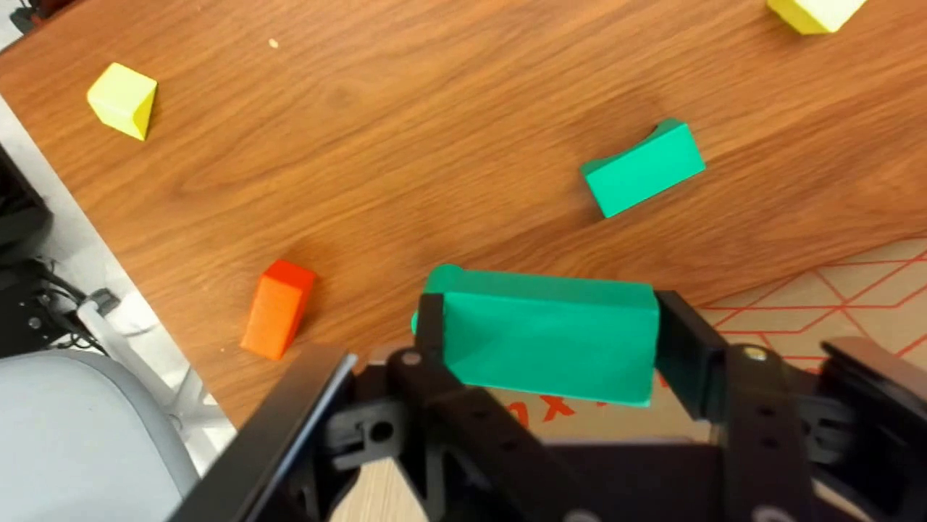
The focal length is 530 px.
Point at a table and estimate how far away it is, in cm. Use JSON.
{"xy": [363, 153], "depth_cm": 35.5}
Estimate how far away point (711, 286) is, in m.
0.378
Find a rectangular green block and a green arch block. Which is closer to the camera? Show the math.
Rectangular green block: at (551, 349), depth ≈ 16.4 cm
Green arch block: at (646, 170), depth ≈ 31.9 cm
Comparison: 16.4 < 31.9
Answer: rectangular green block
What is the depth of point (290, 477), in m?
0.085
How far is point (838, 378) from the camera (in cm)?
11.5
